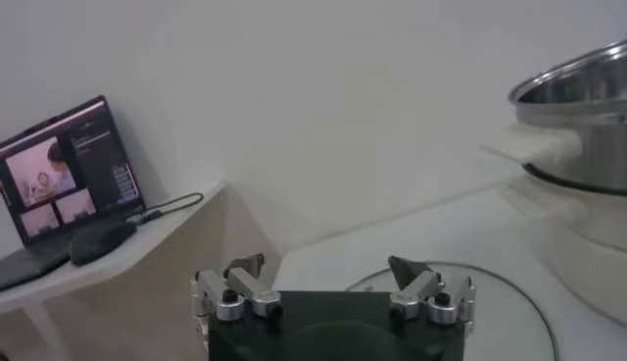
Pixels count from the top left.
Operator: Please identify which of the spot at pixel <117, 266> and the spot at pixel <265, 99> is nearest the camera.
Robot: That's the spot at pixel <117, 266>.
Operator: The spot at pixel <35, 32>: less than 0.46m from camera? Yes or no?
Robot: no
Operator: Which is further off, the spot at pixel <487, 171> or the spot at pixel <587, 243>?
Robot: The spot at pixel <487, 171> is deeper.
